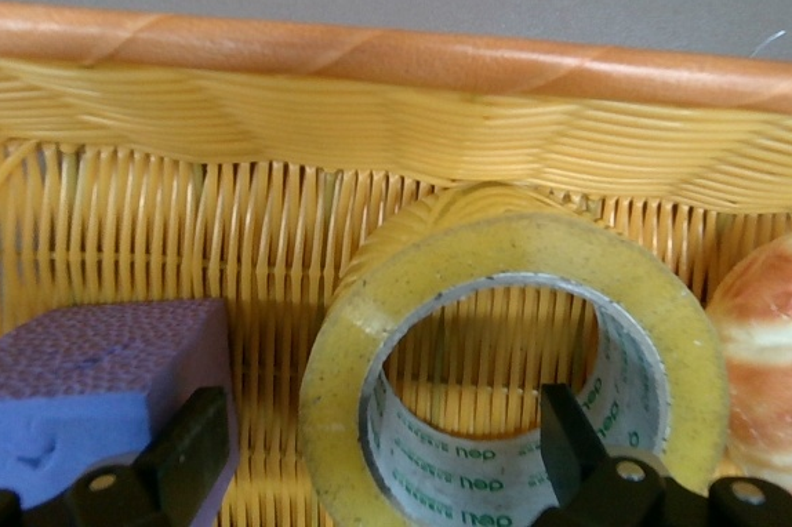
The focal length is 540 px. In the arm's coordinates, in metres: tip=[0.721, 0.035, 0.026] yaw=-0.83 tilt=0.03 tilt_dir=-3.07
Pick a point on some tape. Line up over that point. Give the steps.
Tape: pixel (381, 465)
Spot straight below the gripper: (384, 392)
Gap right in the picture ≈ 0.001 m
Gap up in the picture ≈ -0.014 m
Picture right, in the arm's axes = (cos(yaw), sin(yaw)) = (cos(-0.83), sin(-0.83)) = (0.675, -0.738)
Picture up, in the arm's axes = (-sin(yaw), cos(yaw)) = (0.738, 0.675)
Move = gap right · picture right + gap up · picture up = 0.001 · (0.675, -0.738) + (-0.014) · (0.738, 0.675) = (-0.010, -0.010) m
New position = tip + move = (0.721, 0.035) + (-0.010, -0.010) = (0.711, 0.025) m
Distance to move = √((-0.010)² + (-0.010)²) = 0.014 m
Lined up to begin with (within 0.02 m)? 0.014 < 0.02, so yes
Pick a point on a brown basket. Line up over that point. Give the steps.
Brown basket: pixel (163, 155)
Spot straight below the gripper: (384, 392)
Gap right in the picture ≈ -0.070 m
Gap up in the picture ≈ 0.073 m
Picture right, in the arm's axes = (cos(yaw), sin(yaw)) = (cos(-0.83), sin(-0.83)) = (0.675, -0.738)
Picture up, in the arm's axes = (-sin(yaw), cos(yaw)) = (0.738, 0.675)
Move = gap right · picture right + gap up · picture up = -0.070 · (0.675, -0.738) + 0.073 · (0.738, 0.675) = (0.007, 0.101) m
New position = tip + move = (0.721, 0.035) + (0.007, 0.101) = (0.728, 0.136) m
Distance to move = √(0.007² + 0.101²) = 0.101 m
Lined up to begin with (within 0.02 m)? 0.101 ≥ 0.02, so no
